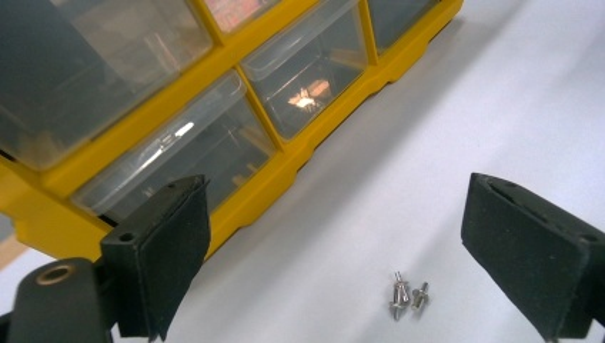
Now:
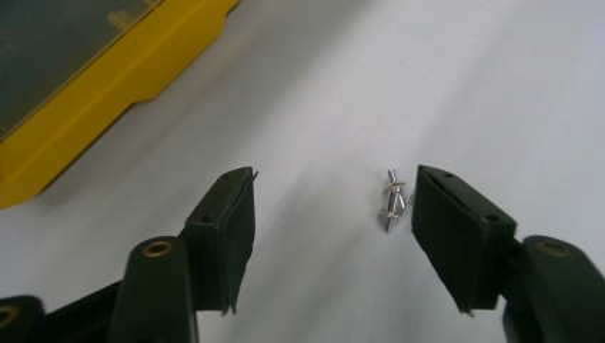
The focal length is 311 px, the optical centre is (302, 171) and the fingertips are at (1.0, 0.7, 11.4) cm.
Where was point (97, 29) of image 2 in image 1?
[226, 186]
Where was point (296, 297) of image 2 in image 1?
out of view
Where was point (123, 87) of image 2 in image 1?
[235, 218]
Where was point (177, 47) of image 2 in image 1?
[267, 193]
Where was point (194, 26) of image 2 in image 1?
[277, 180]
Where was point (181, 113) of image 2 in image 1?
[265, 233]
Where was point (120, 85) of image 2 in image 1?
[233, 217]
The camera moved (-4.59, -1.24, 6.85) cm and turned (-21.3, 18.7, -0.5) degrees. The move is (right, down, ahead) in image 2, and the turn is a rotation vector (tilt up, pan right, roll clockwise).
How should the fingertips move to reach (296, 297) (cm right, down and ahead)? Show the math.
Match in image 1: out of view, so can't triangulate
Depth by eye ≈ 12.3 cm
Right of the camera = (x - centre x) * depth / focal length = (296 - 302) * 12.3 / 311 = -0.2 cm
Down from the camera = (y - centre y) * depth / focal length = (297 - 171) * 12.3 / 311 = 5.0 cm
Offset = (right, down, depth) - fingertips = (-0.2, 5.0, 12.3) - (1.0, 0.7, 11.4) = (-1.2, 4.3, 0.9) cm
Is that point where the fingertips would close? no
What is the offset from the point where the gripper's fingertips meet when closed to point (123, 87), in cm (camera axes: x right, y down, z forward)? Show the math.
Match in image 1: (235, 218)
Lens distortion: small
Corrected for the turn = (235, 218) rotated by (21.3, -18.7, 0.5) degrees = (113, 97)
Disparity in x = 113 - 123 = -10 px
Pixels from centre = 113 - 302 = -189 px
Depth = (focal length * move right - pixels from centre * move ahead) / disparity = (311 * (-4.59) - (-189) * 6.85) / (-10) = (-1427.49 - (-1294.65)) / (-10) = -132.84 / (-10) = 13.3 cm
Right of the camera = (x - centre x) * depth / focal length = (123 - 302) * 13.3 / 311 = -7.7 cm
Down from the camera = (y - centre y) * depth / focal length = (87 - 171) * 13.3 / 311 = -3.6 cm
Offset = (right, down, depth) - fingertips = (-7.7, -3.6, 13.3) - (1.0, 0.7, 11.4) = (-8.7, -4.3, 1.9) cm
Is that point where the fingertips would close? no
